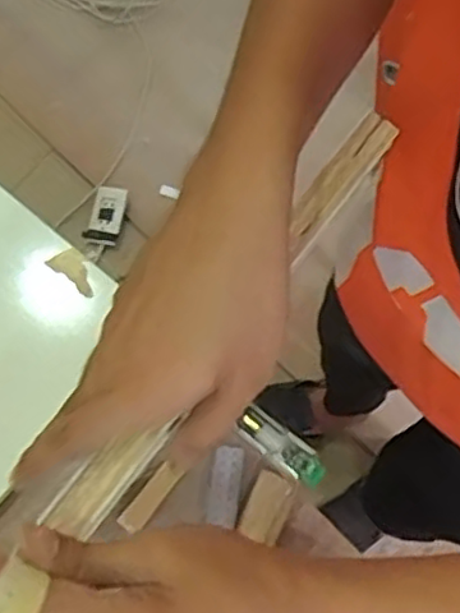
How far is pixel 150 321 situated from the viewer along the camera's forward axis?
34.3cm

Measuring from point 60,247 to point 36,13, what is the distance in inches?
43.47

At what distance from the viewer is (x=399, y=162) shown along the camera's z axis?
440mm

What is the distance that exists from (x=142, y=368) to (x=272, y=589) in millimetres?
113

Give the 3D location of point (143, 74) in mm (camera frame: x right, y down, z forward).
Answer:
(-187, -500, 1631)

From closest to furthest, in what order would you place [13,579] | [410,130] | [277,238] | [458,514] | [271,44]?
[13,579], [277,238], [271,44], [410,130], [458,514]

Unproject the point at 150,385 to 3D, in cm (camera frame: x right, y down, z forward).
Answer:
(-3.6, 3.4, 33.9)

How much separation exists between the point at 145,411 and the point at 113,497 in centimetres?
5.6

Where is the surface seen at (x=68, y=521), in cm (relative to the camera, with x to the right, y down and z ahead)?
(-7.6, 9.9, 36.1)

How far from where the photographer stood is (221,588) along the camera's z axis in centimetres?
34.2

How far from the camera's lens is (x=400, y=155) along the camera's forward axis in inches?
17.14

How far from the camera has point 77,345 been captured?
0.762m

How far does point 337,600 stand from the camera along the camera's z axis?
35.8cm

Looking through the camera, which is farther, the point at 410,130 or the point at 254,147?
the point at 410,130

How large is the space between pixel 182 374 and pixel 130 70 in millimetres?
1415

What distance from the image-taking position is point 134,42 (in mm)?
1639

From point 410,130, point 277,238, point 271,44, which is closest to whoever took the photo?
point 277,238

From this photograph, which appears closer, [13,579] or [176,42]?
[13,579]

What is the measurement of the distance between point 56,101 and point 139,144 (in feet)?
0.642

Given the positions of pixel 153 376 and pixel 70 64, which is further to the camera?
pixel 70 64

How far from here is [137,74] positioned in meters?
1.628

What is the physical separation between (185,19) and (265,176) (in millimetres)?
1474

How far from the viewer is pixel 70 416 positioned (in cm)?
35.6
